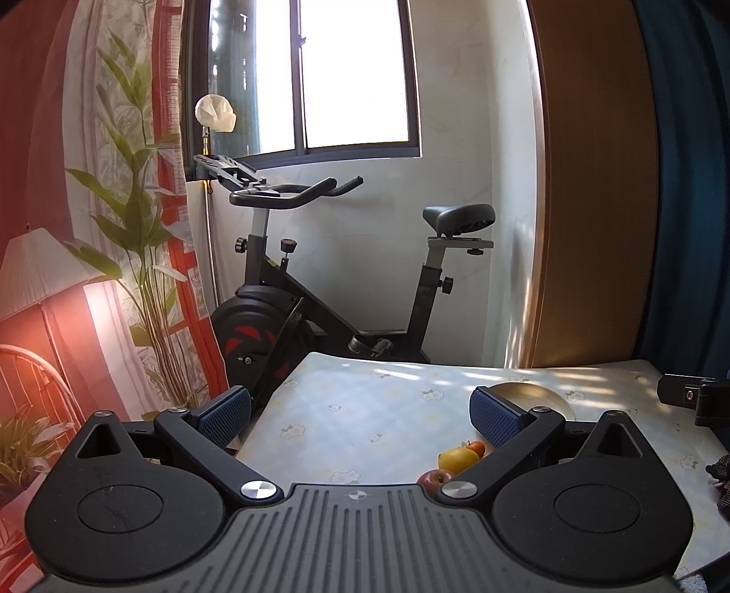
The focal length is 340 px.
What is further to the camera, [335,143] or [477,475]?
[335,143]

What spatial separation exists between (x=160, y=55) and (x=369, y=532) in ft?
3.249

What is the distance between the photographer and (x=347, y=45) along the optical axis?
1123 mm

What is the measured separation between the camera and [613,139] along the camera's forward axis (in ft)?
1.674

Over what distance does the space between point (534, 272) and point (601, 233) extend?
0.186 metres

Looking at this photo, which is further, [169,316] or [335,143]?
[335,143]

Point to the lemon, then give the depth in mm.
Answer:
(457, 459), 427 mm

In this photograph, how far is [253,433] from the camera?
570 mm

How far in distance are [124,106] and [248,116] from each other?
0.928 m

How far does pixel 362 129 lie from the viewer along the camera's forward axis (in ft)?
4.215

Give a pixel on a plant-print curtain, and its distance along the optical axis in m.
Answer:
(137, 228), 0.617 m

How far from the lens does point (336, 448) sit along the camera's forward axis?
53.1 cm

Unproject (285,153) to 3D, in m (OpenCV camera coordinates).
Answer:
(-0.325, -0.674, 1.344)

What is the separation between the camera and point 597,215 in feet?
1.906

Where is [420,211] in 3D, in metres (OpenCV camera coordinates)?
(0.225, -0.368, 1.230)

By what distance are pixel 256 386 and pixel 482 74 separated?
145.6 cm

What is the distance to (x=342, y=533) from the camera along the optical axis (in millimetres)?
49

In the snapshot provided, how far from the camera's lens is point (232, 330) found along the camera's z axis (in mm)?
1209

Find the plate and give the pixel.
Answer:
(542,398)

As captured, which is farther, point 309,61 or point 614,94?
point 309,61
